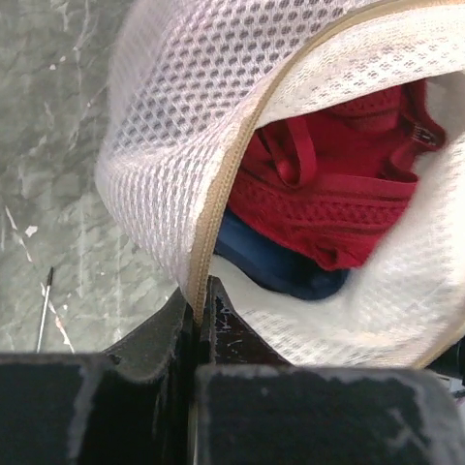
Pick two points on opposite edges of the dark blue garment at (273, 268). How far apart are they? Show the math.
Actual span ≈ 2.0 cm
Endpoints: (264, 288), (285, 248)
Span in the image = √((285 − 264)² + (288 − 248)²) = 45 px
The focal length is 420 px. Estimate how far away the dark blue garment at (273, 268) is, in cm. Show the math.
Depth = focal length × actual span / span in the image = 420 × 2.0 / 45 = 18.7 cm
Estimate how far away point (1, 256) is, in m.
0.285
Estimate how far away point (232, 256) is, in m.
0.187
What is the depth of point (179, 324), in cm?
9.7
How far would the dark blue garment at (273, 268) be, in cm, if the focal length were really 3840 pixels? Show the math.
Depth = focal length × actual span / span in the image = 3840 × 2.0 / 45 = 170.7 cm
